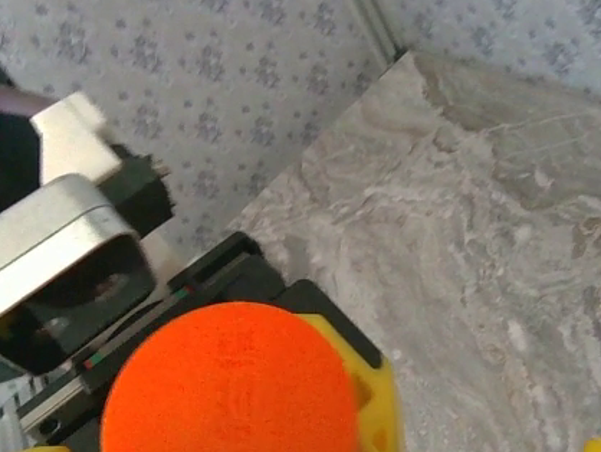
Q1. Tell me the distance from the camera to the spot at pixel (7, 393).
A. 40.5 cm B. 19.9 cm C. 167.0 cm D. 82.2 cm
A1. D.

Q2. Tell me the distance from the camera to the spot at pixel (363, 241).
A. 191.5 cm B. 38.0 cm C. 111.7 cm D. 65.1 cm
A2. D.

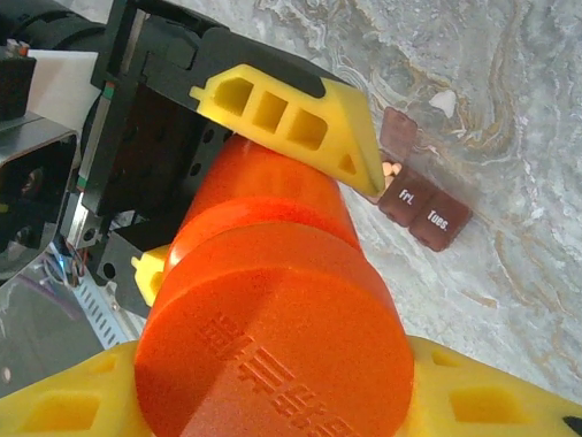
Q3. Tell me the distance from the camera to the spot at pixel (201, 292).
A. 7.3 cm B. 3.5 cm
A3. A.

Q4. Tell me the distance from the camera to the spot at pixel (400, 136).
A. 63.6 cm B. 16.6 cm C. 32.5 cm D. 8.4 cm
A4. C.

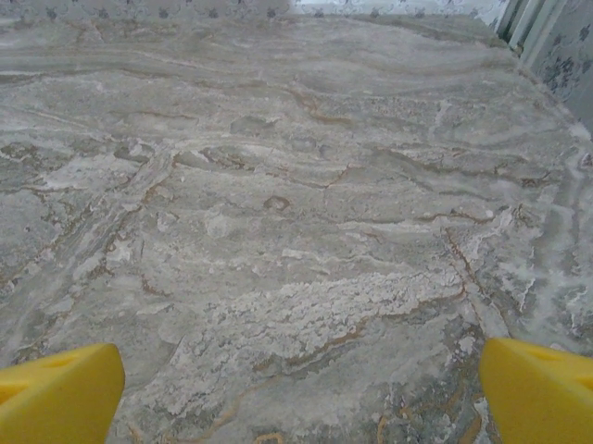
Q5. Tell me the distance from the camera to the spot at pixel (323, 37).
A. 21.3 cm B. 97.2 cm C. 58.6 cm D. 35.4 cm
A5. D.

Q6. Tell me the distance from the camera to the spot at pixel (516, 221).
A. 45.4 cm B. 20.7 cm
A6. B.

